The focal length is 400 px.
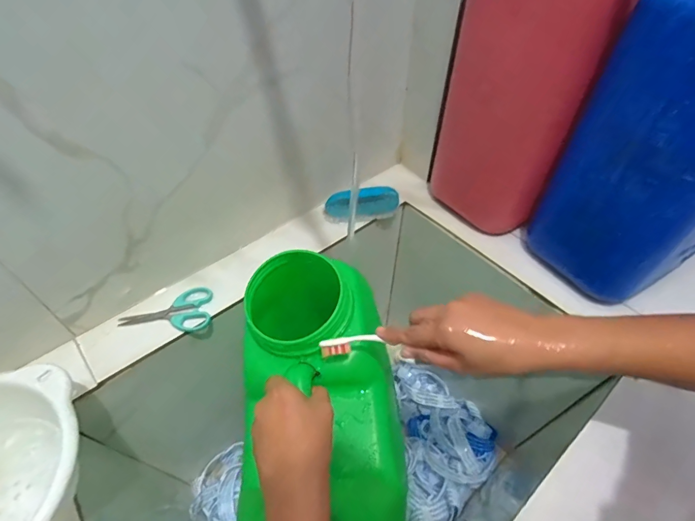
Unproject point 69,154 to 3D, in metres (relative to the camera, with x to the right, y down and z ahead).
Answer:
(-0.275, -0.105, 0.398)

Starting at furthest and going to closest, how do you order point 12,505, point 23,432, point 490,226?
point 490,226
point 23,432
point 12,505

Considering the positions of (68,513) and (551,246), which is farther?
(551,246)

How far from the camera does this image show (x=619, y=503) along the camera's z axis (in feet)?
1.34

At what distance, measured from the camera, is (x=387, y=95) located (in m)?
0.66

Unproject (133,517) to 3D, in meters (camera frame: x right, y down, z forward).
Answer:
(-0.336, 0.404, 0.632)

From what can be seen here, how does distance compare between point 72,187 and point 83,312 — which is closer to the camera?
point 72,187

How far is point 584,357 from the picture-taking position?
0.33 meters

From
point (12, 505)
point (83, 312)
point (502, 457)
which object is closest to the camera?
point (12, 505)

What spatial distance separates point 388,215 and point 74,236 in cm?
44.2

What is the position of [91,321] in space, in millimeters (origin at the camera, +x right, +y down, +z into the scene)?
(-343, 82, 538)

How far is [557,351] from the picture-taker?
33.4cm

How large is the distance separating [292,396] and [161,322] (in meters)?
0.28

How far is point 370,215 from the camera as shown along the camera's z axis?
2.211 ft

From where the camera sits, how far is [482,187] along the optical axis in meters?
0.57

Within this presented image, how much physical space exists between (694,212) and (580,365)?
25.9 centimetres

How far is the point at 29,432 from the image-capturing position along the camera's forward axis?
440 millimetres

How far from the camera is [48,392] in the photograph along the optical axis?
402 mm

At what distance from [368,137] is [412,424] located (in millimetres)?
583

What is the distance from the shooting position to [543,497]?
41.8 cm

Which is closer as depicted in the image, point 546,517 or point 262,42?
point 546,517

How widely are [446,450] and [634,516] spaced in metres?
0.42

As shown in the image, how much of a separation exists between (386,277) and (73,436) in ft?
1.94
